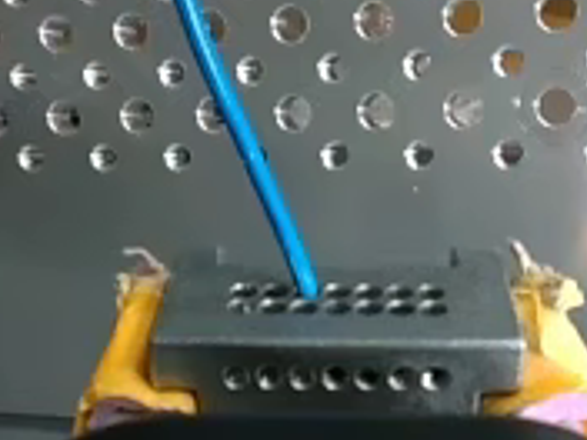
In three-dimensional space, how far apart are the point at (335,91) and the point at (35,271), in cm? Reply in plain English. Taking depth into account, the point at (335,91) and the point at (35,271) are 9.4 cm apart.
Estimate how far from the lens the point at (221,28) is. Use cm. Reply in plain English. From the lens, the point at (221,28) is about 24.4 cm away.
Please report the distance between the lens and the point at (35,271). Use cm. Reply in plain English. The point at (35,271) lies at roughly 26.6 cm from the camera.
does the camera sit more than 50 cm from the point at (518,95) No
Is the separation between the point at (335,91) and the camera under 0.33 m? Yes
